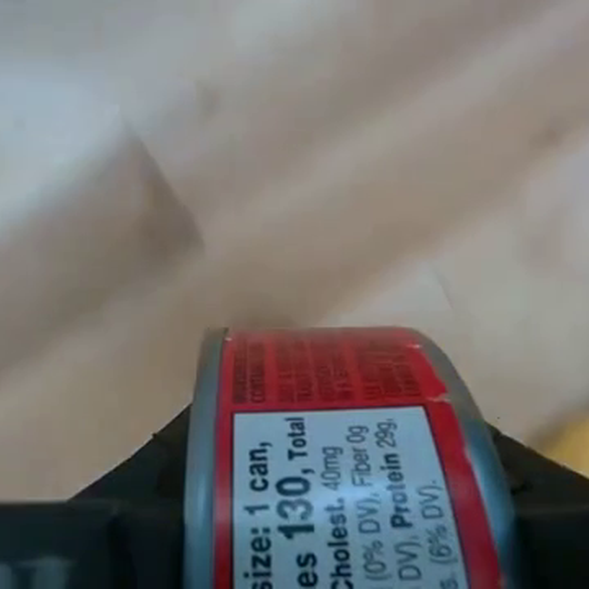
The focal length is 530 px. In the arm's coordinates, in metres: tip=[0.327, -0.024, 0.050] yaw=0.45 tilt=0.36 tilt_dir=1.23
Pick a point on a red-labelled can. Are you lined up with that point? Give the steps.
Red-labelled can: pixel (339, 450)
Spot straight below the gripper: (248, 341)
Gap right in the image: about -0.013 m (measured in the arm's xy plane; from this camera angle, the point appears right of the landing spot)
Gap up in the image: about 0.006 m (measured in the arm's xy plane; from this camera angle, the point appears below the landing spot)
Image right, in the arm's axes = (cos(yaw), sin(yaw)) = (cos(0.45), sin(0.45)) = (0.900, 0.435)
Image up, in the arm's axes = (-sin(yaw), cos(yaw)) = (-0.435, 0.900)
Move = gap right * image right + gap up * image up = -0.013 * (0.900, 0.435) + 0.006 * (-0.435, 0.900) = (-0.014, 0.000) m
New position = tip + move = (0.327, -0.024) + (-0.014, 0.000) = (0.313, -0.024) m
Length of the move = sqrt((-0.014)^2 + 0.000^2) = 0.014 m
Lined up (within 0.02 m)? 0.014 < 0.02, so yes
